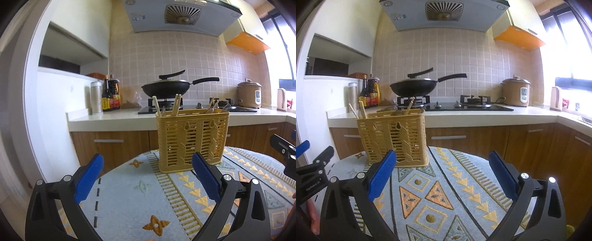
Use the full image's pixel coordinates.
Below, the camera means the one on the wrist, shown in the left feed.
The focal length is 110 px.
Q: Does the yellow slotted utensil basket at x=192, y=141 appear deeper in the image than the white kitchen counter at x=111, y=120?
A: no
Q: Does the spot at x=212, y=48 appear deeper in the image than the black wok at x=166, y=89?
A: yes
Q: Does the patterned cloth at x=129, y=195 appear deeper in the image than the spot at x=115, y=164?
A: no
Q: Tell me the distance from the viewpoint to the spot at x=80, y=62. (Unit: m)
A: 0.845 m
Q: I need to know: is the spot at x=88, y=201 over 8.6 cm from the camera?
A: yes
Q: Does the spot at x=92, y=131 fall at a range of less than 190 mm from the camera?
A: no
